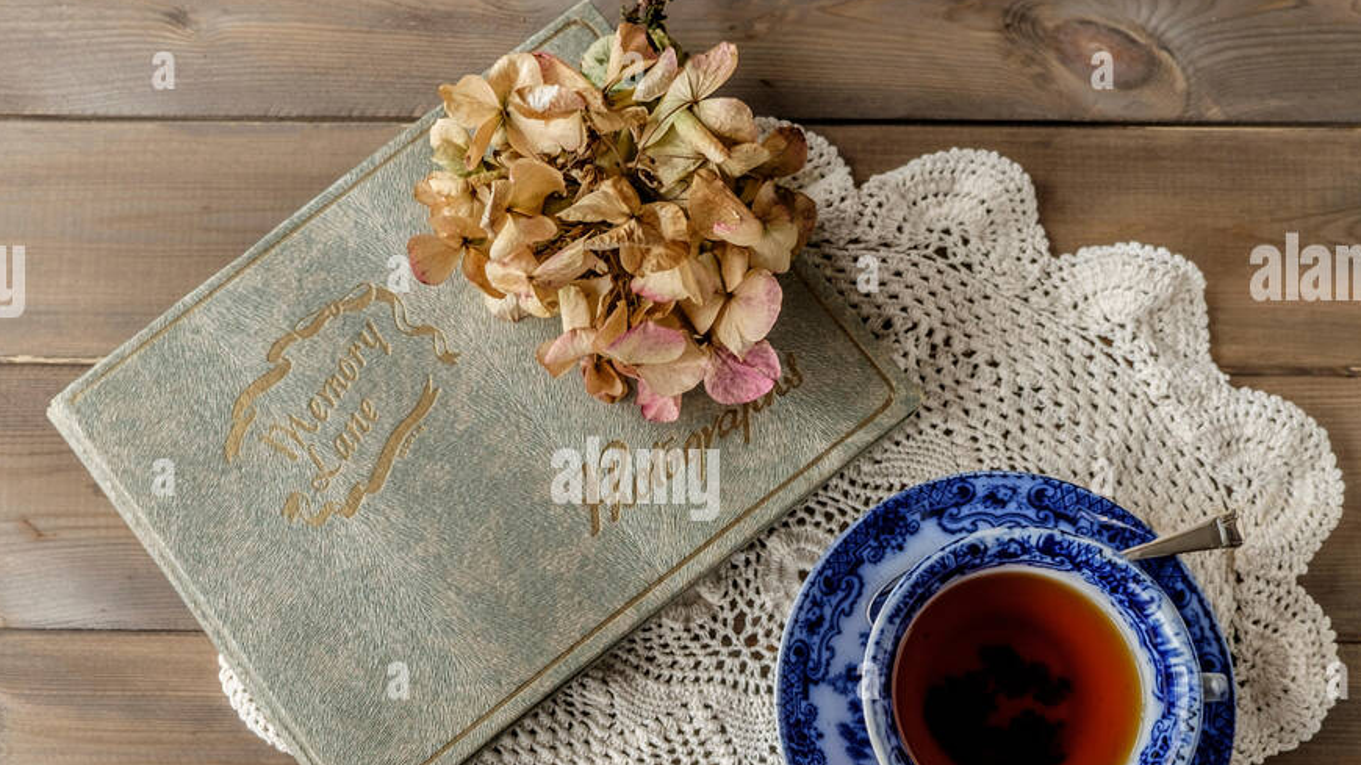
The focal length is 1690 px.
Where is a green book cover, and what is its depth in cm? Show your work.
Position in the image: (434, 481)
Edges: (111, 499), (911, 407)
Apparent size = √((911 − 111)² + (499 − 407)²) = 805 px
Real size ≈ 26.3 cm
Depth = focal length × real size ÷ apparent size = 1690 × 26.3 ÷ 805 = 55.2 cm
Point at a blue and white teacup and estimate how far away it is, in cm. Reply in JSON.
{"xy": [1144, 648], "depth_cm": 50.5}
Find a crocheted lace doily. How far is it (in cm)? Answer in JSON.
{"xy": [709, 657], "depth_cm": 56.0}
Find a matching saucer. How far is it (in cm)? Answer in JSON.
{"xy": [843, 718], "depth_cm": 52.1}
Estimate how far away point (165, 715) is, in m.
0.582
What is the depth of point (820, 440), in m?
0.554
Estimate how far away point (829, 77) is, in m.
0.597
